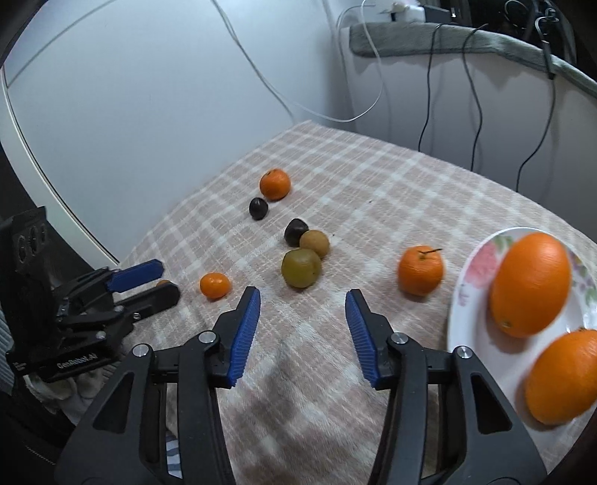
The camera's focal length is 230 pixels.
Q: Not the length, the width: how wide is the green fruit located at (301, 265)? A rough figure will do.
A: 3 centimetres
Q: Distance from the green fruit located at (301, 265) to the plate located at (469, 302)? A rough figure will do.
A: 13 centimetres
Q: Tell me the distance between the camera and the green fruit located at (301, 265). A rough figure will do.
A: 18 centimetres
